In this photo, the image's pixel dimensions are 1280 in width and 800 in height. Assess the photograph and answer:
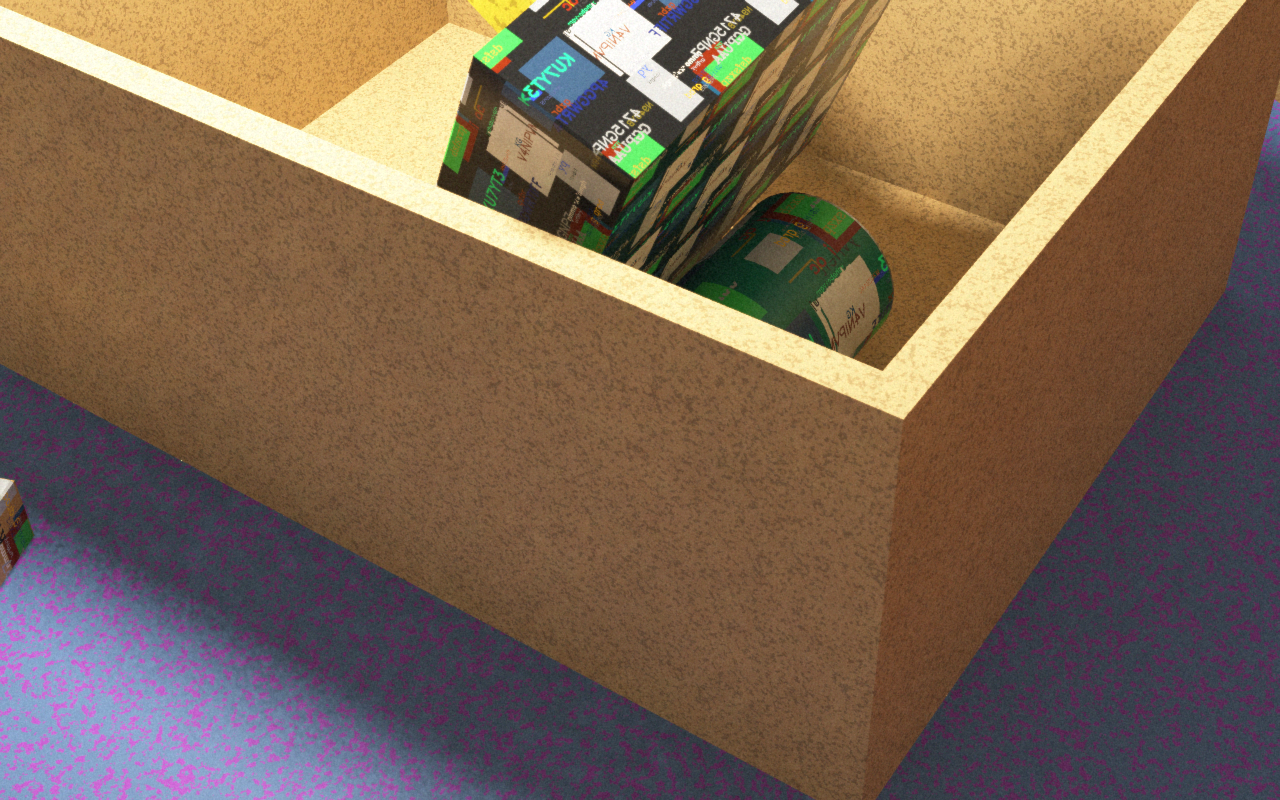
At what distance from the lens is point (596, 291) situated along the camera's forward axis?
1.569 ft

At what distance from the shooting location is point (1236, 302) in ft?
2.39

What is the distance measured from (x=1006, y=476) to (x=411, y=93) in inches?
15.82

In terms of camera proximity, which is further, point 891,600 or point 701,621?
point 701,621

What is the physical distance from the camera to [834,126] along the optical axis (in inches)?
30.93

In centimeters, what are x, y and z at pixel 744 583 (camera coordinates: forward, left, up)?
(51.7, -3.0, -5.2)

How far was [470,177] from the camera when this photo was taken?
20.64 inches

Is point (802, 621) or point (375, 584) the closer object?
point (802, 621)

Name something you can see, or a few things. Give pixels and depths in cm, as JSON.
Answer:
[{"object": "box", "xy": [648, 116], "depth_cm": 49.4}]

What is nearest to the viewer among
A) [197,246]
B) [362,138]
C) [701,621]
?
[701,621]

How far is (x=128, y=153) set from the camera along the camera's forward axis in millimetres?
571

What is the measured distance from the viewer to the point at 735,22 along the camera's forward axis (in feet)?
1.71

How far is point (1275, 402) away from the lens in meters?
0.69

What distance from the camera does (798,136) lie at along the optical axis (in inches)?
27.34

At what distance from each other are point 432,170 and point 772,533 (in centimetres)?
35.7

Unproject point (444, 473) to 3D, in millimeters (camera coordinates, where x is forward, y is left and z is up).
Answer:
(575, 61, -23)

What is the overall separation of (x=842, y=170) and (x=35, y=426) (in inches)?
13.79

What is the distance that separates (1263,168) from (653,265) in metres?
0.33
